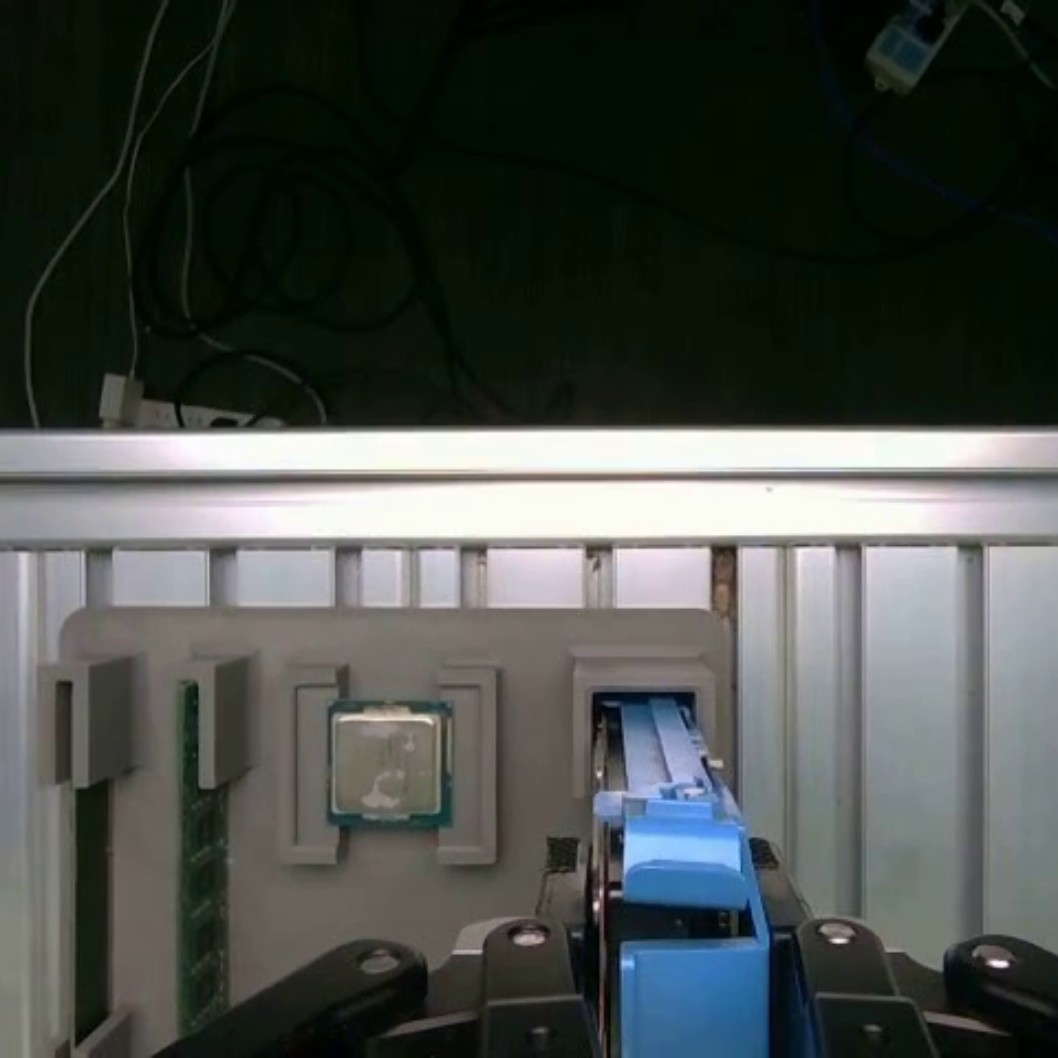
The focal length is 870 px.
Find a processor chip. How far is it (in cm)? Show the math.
Position in the image: (391, 776)
Endpoints: (390, 704), (390, 825)
Apparent span = 825 - 704 = 121 px
Actual span: about 3.6 cm
Depth = focal length * actual span / apparent span = 870 * 3.6 / 121 = 25.9 cm
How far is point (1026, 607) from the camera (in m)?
0.28
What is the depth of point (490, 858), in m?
0.26
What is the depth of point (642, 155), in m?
1.10
